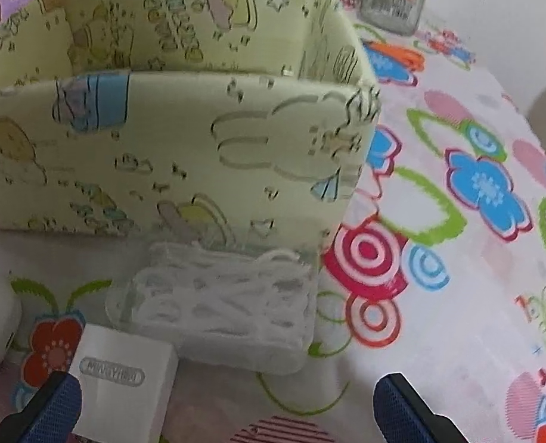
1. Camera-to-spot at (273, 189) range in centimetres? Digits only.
14
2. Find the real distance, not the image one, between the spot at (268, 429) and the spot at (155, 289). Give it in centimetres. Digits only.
8
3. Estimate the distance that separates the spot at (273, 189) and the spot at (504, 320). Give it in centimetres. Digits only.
15
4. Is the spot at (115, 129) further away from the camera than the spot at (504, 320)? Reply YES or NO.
NO
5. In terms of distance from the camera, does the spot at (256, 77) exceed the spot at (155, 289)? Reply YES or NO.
NO
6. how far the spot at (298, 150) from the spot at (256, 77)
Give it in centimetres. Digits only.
3
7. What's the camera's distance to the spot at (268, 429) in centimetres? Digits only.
13
